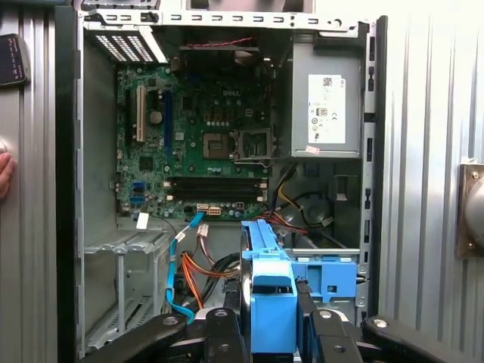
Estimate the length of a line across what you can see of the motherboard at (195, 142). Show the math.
Physical size ~ 24.6 cm
Edge pixels: (116, 141), (272, 144)
Apparent size = sqrt((272 - 116)**2 + (144 - 141)**2) = 156 px
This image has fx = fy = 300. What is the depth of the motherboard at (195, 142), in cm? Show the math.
Depth = focal length * physical size / apparent size = 300 * 24.6 / 156 = 47.3 cm
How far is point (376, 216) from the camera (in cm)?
33.3
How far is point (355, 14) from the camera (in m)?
0.495
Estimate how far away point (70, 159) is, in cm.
32.0
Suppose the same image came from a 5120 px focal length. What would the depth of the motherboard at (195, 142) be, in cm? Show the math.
Depth = focal length * physical size / apparent size = 5120 * 24.6 / 156 = 807.4 cm
